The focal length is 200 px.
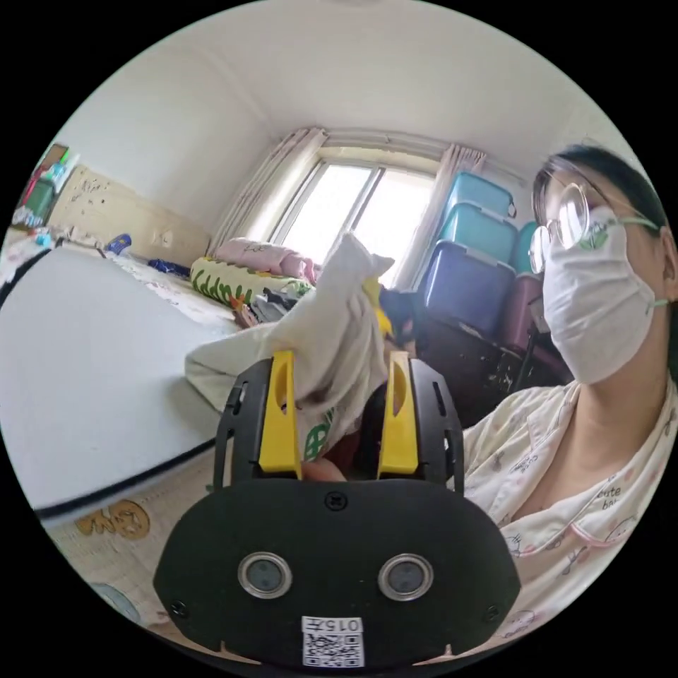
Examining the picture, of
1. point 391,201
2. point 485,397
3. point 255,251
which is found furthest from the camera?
point 391,201

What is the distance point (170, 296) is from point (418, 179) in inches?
177.92

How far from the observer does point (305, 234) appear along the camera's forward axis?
3.496 metres

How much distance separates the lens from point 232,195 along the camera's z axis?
3402 millimetres

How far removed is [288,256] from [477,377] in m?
2.370

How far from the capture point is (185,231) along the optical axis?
2.891 meters

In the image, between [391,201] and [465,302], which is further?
[391,201]

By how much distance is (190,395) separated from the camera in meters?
0.302

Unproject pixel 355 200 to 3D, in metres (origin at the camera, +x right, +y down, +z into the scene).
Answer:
(0.248, -2.813, 3.230)

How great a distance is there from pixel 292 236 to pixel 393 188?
2.255 meters

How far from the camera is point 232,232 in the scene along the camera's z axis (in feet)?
10.296

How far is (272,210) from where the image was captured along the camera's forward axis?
3.248 m

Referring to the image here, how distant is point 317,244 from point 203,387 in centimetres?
368.7

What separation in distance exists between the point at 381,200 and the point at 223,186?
137.87 inches

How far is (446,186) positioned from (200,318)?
3.746 meters

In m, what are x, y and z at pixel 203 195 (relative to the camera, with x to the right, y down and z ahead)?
(-2.951, -3.161, 2.792)

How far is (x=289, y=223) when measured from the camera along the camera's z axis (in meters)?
3.537

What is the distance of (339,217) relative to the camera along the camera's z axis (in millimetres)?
3347

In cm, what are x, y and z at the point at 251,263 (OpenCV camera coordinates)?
(-112.2, -101.1, 216.3)

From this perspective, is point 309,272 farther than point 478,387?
Yes

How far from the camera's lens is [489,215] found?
61.58 inches

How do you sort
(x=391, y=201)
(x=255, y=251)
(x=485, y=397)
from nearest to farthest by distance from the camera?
(x=485, y=397) → (x=255, y=251) → (x=391, y=201)

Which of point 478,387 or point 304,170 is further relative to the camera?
point 304,170
